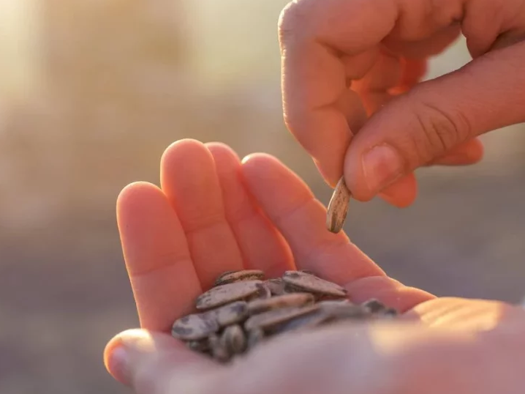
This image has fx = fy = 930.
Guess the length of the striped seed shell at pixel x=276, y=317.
1.7 centimeters
